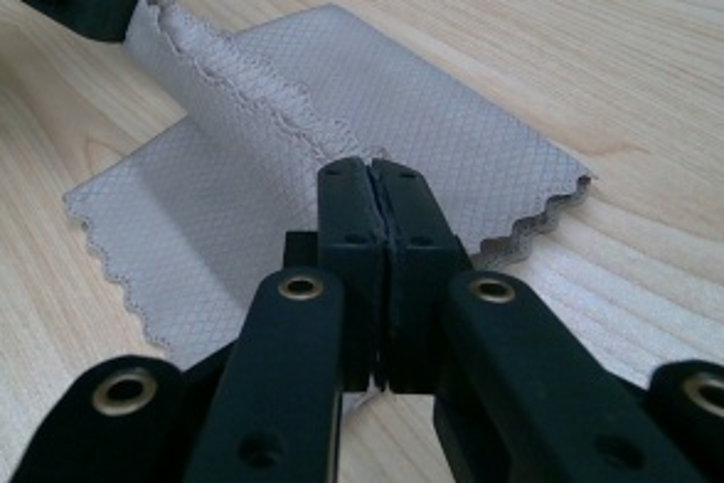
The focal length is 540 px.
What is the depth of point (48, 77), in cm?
24.2
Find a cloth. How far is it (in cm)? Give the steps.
Location: (321, 72)
Edges: (69, 213), (465, 86)
Size in the image = √((465 − 69)² + (213 − 86)²) = 416 px
Physical size ≈ 14.7 cm
Distance = focal length × physical size ÷ size in the image = 540 × 14.7 ÷ 416 = 19.1 cm
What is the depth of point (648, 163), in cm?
16.7
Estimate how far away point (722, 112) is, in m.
0.174
